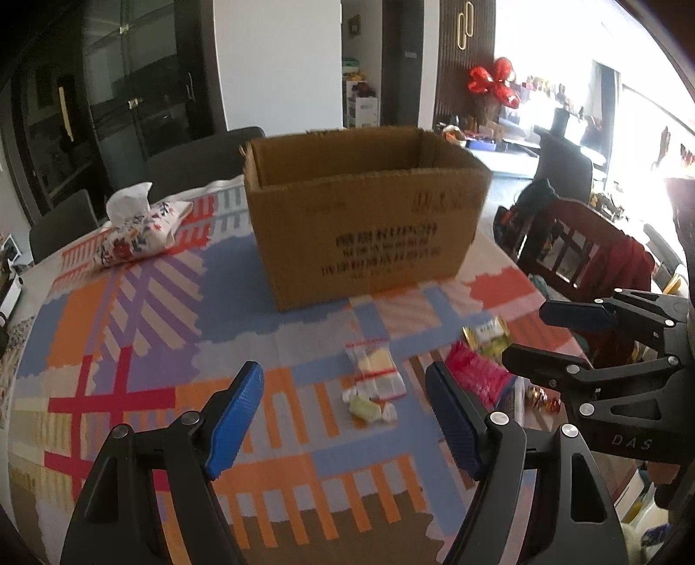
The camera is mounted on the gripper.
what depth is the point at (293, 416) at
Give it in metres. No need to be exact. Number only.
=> 0.21
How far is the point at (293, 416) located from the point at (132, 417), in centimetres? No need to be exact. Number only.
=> 18
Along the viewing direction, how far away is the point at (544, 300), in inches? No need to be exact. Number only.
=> 12
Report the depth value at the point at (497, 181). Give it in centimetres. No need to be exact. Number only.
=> 226
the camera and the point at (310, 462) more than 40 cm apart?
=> no
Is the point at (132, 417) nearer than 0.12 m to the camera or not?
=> no
